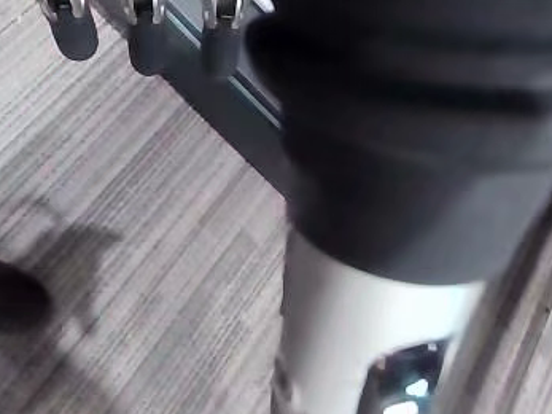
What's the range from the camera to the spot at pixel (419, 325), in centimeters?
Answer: about 9.3 cm
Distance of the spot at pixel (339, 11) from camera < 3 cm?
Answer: no
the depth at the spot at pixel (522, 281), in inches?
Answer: about 34.2 in
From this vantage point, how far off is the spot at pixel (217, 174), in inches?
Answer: about 24.8 in
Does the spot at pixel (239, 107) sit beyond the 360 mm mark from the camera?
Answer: yes
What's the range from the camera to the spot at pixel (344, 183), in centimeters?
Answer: about 7.7 cm
